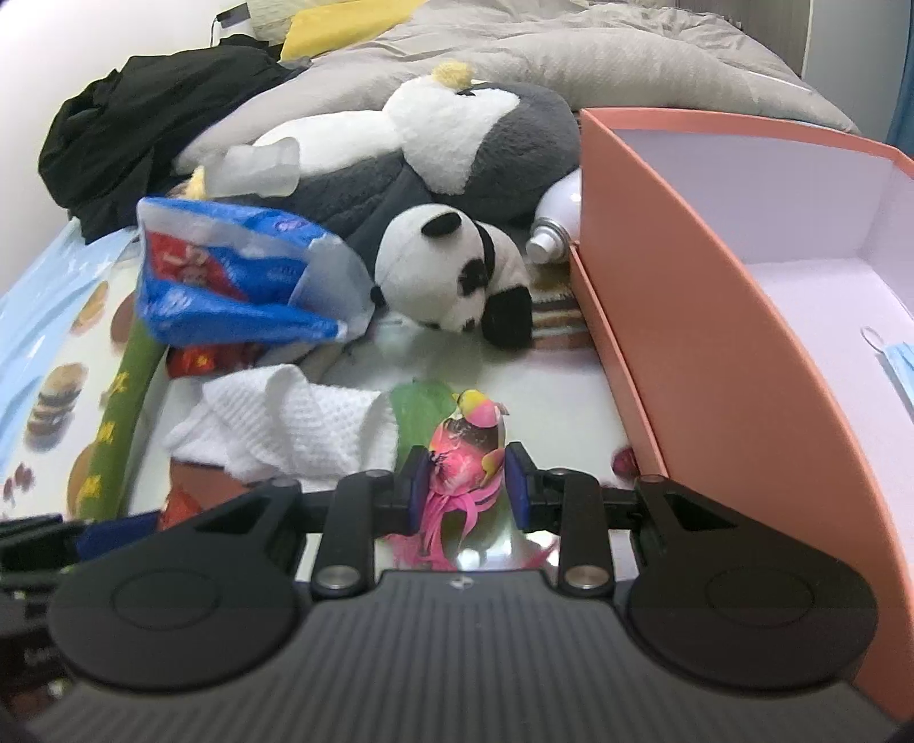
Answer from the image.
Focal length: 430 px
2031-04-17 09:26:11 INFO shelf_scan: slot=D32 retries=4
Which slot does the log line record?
Slot D32
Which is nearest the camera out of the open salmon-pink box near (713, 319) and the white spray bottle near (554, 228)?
the open salmon-pink box
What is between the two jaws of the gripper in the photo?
A small pink item with dangling strands
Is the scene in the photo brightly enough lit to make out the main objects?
Yes, the light is even enough to make out the main objects clearly.
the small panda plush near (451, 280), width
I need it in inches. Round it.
2 in
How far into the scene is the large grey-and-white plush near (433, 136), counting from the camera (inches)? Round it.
10 in
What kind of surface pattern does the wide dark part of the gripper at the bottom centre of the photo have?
It has a pattern of parallel ridges.
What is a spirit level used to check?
It is used to check whether a surface is level or upright.
